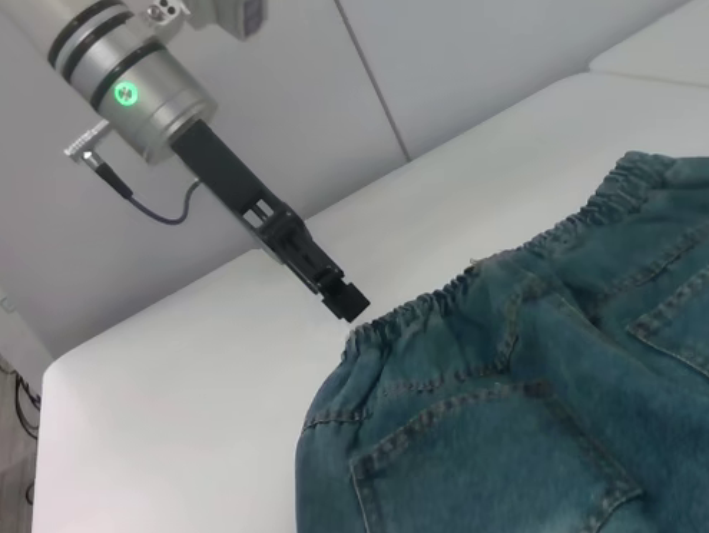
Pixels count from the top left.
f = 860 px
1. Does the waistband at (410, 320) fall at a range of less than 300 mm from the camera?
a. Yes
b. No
b. No
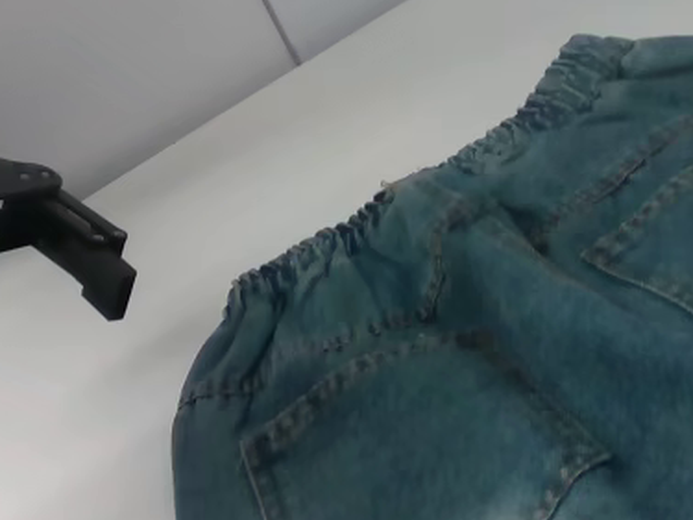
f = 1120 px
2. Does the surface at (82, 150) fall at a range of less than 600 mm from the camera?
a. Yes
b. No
b. No
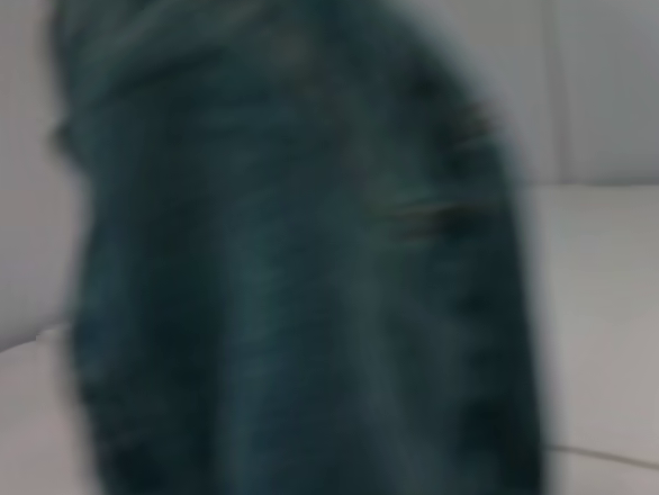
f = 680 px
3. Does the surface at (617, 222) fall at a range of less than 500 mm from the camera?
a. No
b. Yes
a. No
